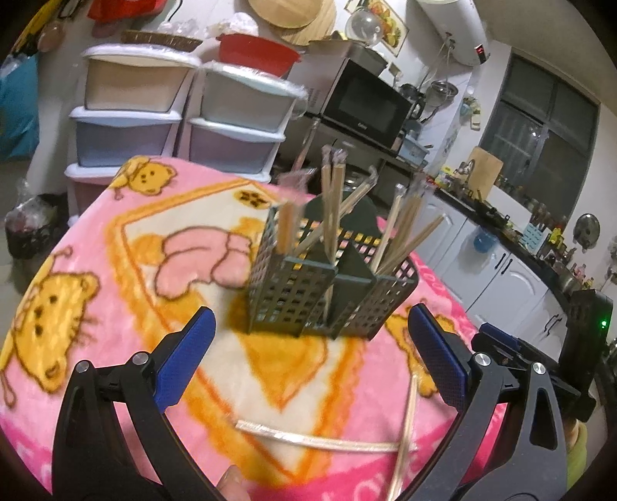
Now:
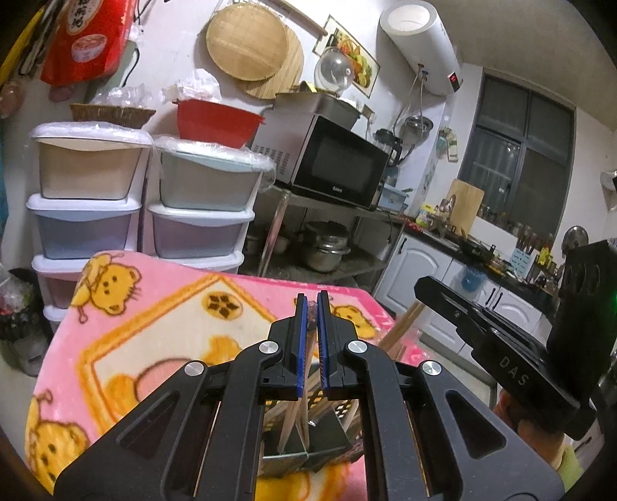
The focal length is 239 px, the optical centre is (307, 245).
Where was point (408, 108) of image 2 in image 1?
[434, 73]
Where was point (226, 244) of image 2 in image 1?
[256, 163]
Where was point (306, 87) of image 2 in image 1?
[338, 36]
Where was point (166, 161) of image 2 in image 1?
[211, 79]
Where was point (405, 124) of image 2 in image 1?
[430, 87]
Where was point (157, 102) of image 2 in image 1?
[202, 36]
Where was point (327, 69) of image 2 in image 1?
[358, 26]
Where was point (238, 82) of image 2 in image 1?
[274, 28]
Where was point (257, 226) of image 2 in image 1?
[283, 159]
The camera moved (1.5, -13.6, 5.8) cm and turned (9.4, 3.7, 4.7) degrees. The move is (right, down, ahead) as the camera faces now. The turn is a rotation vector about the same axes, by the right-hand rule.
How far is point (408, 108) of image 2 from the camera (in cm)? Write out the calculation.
Same point in image 1: (434, 73)
Lens distortion: too large to triangulate
Estimated depth ≈ 167.0 cm
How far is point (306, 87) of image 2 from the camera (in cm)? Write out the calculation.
Same point in image 1: (338, 36)
Lens distortion: too large to triangulate
Estimated depth ≈ 73.6 cm
